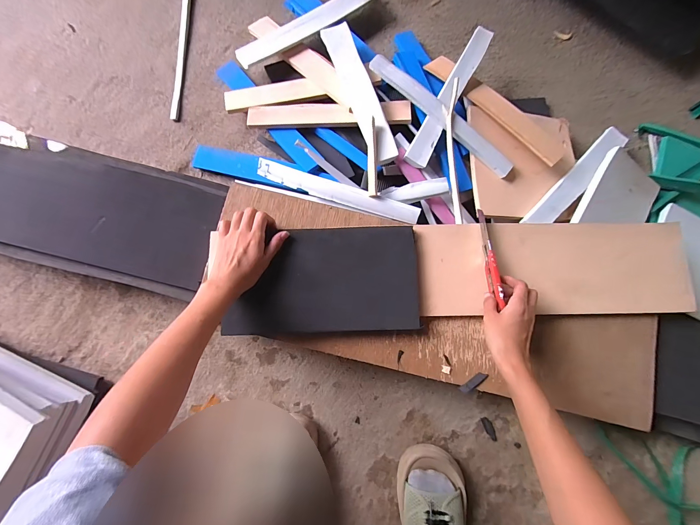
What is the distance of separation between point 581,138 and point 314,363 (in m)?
0.646

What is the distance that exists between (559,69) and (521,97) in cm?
10.3

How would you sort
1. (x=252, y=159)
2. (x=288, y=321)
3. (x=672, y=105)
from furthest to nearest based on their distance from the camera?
(x=672, y=105), (x=252, y=159), (x=288, y=321)

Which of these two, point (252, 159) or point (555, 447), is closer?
point (555, 447)

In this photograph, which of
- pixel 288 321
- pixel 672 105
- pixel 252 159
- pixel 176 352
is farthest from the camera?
pixel 672 105

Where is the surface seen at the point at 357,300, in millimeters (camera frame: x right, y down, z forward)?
(12, 58, 458)

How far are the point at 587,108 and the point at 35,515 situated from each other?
0.902 meters

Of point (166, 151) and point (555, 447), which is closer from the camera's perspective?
point (555, 447)

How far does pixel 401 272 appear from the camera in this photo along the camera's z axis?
0.450 meters

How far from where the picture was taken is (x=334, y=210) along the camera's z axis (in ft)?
1.599

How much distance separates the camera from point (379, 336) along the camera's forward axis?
18.32 inches

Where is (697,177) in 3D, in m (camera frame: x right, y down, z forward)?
(0.627, -0.154, 0.549)

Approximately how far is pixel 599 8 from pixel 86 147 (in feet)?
3.456

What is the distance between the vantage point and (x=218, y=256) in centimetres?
41.6

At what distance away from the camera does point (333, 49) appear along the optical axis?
0.543 m

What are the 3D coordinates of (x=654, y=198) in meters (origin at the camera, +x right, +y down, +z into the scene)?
(0.522, -0.109, 0.522)

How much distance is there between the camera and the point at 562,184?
516 mm

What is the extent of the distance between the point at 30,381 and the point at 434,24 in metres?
0.908

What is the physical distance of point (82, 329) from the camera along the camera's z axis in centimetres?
51.4

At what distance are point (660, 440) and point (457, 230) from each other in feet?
1.622

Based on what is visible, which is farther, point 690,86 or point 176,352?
point 690,86

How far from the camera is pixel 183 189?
489mm

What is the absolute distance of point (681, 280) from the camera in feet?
1.470
